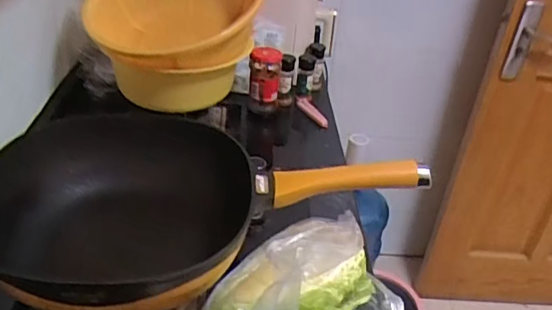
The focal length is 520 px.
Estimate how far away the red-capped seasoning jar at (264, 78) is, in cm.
104.7
